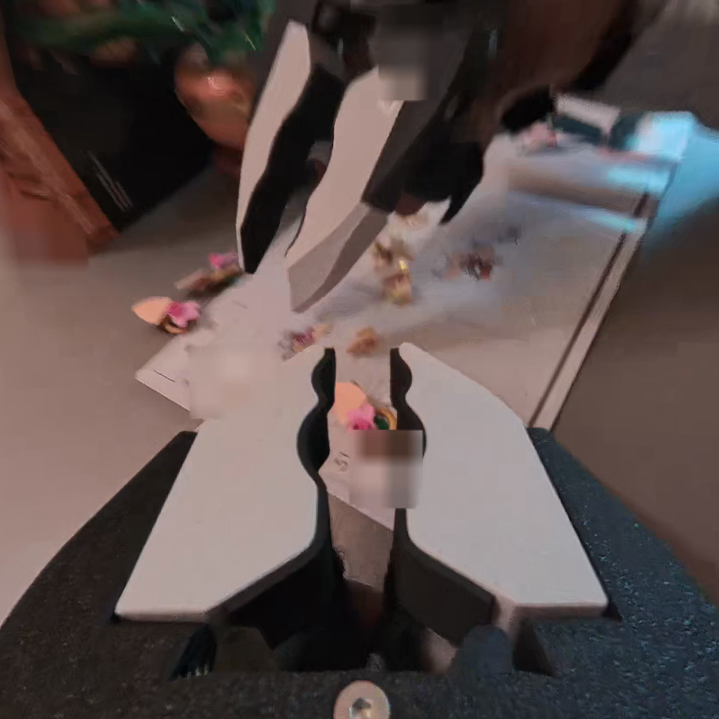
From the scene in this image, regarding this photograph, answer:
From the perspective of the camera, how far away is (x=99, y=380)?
23.3cm

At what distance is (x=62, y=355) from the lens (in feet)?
0.817

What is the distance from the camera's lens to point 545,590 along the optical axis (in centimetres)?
6.3

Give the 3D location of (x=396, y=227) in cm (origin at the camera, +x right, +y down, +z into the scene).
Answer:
(2.1, -7.3, 27.1)

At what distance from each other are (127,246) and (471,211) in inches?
8.33

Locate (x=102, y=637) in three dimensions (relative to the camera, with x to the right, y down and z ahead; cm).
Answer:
(-3.3, 3.6, 5.9)

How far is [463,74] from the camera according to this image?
141 mm

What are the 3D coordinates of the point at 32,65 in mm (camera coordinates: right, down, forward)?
(-164, -146, 248)

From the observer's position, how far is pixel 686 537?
5.78 inches

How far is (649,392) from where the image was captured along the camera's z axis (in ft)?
0.596

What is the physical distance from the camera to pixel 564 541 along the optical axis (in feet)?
0.230

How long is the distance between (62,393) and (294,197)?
0.173 m

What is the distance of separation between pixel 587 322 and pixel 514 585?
16.9 centimetres

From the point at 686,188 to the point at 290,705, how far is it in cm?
29.9

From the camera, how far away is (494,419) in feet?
0.318

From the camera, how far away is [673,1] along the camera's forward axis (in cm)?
18.1
